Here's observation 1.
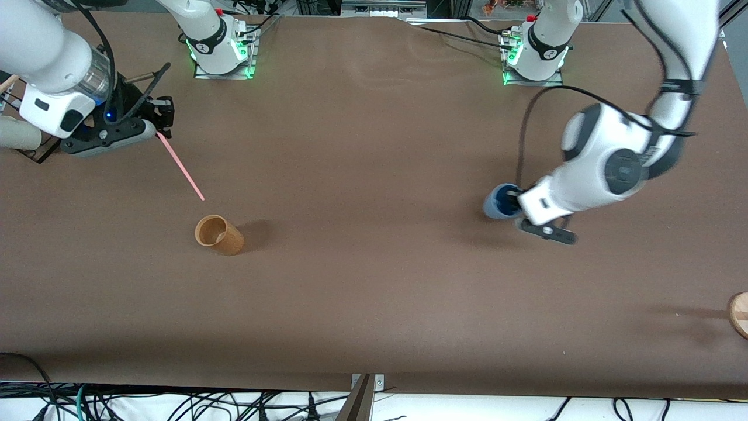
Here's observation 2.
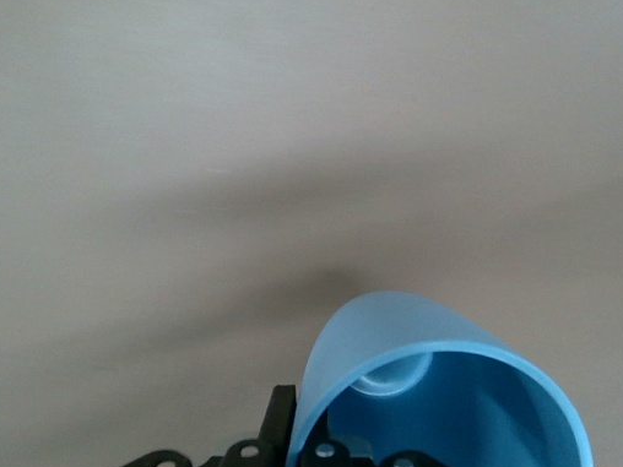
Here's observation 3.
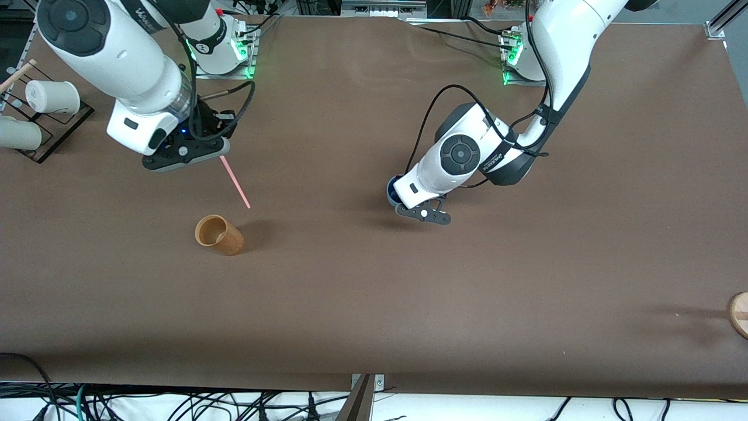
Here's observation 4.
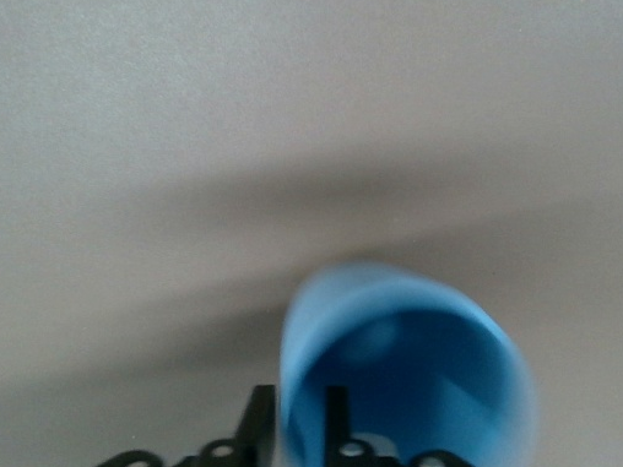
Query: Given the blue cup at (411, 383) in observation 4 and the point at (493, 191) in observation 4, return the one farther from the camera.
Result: The point at (493, 191) in observation 4
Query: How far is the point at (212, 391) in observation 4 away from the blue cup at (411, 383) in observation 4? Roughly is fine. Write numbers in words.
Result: Twelve centimetres
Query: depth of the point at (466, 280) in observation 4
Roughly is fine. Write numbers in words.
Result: Twenty-eight centimetres
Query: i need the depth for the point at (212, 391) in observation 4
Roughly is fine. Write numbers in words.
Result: Twenty-eight centimetres
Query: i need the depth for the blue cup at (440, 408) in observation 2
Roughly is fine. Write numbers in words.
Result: Twenty centimetres
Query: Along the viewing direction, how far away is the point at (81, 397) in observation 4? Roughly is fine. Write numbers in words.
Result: Twenty-seven centimetres
